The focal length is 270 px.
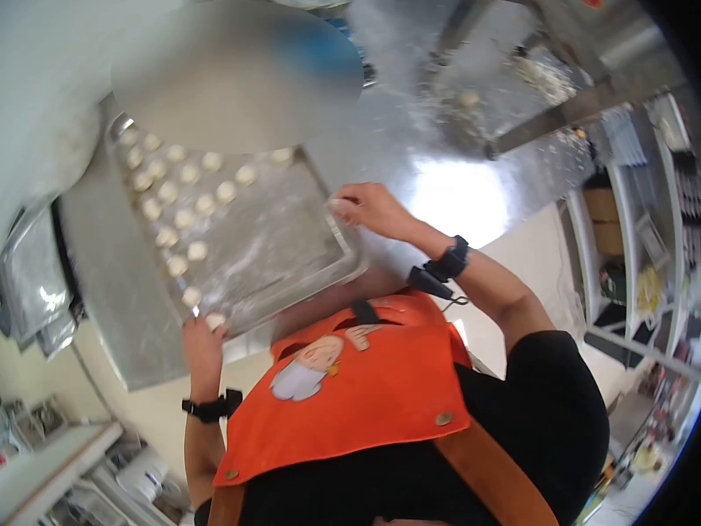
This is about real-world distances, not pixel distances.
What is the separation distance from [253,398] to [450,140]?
585 millimetres

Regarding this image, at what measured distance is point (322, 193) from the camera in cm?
49.0

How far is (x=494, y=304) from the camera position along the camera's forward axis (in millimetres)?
344

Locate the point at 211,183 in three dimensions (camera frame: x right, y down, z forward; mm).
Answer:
(-260, -152, 450)

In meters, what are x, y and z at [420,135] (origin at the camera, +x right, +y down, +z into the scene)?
(0.151, -0.260, 0.503)

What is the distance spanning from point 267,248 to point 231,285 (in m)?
0.102

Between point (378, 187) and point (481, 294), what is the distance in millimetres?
210

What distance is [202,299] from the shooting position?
473 millimetres

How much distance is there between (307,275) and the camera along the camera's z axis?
0.501m

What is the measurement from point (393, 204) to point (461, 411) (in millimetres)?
265

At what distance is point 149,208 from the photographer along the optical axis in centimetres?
44.3

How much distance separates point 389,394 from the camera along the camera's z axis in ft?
0.695

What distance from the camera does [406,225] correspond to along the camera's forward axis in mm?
354

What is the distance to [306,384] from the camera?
10.97 inches

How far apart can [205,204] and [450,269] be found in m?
0.438

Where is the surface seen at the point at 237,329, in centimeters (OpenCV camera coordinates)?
(-22.1, 13.4, 49.2)

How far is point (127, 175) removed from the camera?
0.417 m
